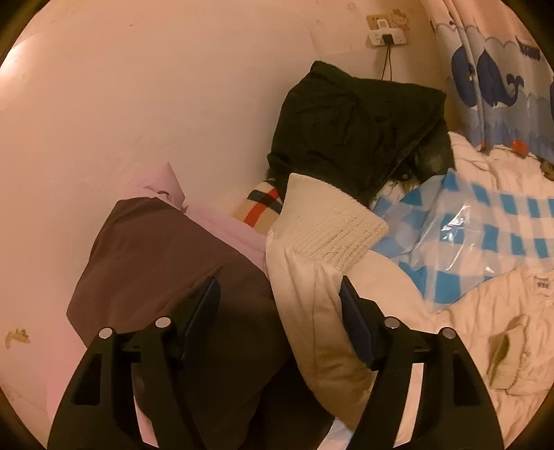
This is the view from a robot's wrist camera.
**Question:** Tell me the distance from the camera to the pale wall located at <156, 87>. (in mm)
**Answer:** 221 mm

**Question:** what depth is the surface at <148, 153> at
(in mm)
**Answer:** 239 mm

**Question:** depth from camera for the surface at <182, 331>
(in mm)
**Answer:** 66 mm

